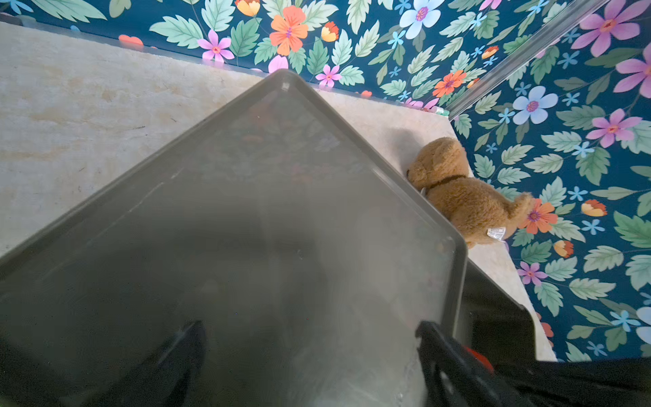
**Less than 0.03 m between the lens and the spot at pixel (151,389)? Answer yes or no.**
no

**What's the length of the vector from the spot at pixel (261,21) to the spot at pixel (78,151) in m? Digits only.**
0.337

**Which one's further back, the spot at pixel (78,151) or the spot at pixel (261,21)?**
spot at pixel (261,21)

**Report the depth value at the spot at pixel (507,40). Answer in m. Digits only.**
0.561

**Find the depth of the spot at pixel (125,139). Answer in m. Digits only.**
0.308

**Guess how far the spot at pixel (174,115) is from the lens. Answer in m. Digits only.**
0.349

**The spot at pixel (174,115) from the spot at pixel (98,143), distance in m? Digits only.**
0.102

